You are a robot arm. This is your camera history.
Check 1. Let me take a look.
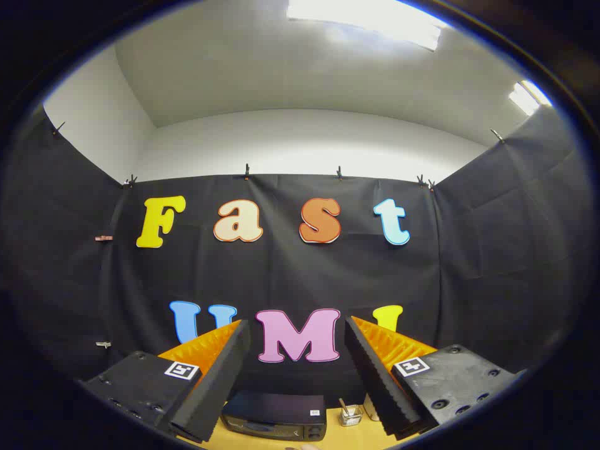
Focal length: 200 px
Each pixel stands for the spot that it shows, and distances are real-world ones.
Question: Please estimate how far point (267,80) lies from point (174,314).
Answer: 77.1 in

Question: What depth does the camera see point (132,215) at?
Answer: 30.7 in

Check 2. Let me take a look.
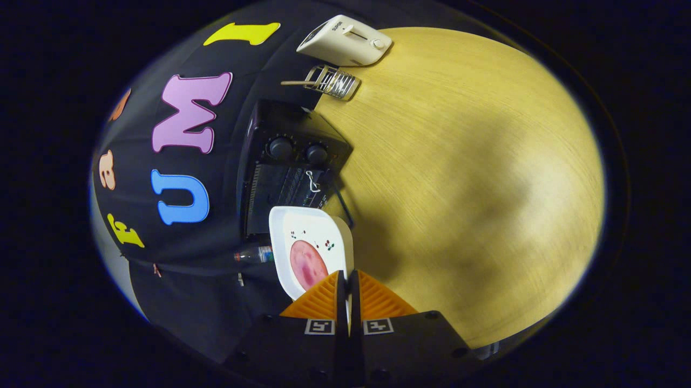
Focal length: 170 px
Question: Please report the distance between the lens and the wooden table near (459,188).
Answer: 7.7 in

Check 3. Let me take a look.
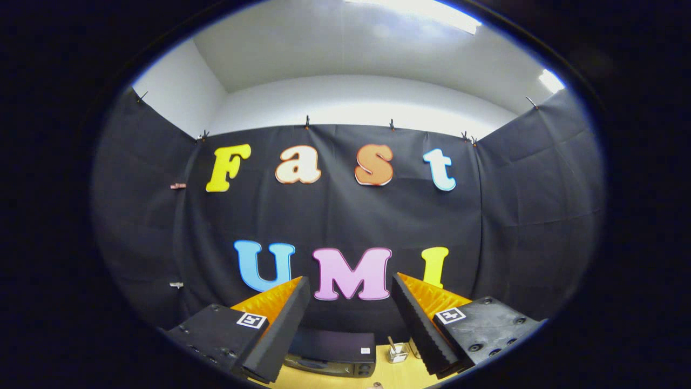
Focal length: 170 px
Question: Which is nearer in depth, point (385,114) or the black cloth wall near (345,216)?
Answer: the black cloth wall near (345,216)

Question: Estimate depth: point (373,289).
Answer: 26.5 in

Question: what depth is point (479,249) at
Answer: 28.9 in

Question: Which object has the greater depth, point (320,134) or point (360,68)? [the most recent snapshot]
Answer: point (360,68)

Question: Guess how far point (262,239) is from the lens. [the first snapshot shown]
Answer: 32.2 in

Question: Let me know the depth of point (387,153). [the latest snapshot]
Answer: 33.5 in

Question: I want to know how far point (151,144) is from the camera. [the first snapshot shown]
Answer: 56.3 in

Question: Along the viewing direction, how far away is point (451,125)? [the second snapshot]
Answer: 7.6 in

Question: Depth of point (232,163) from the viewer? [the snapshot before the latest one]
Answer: 21.8 in

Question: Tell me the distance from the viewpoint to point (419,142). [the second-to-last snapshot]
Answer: 9.2 in

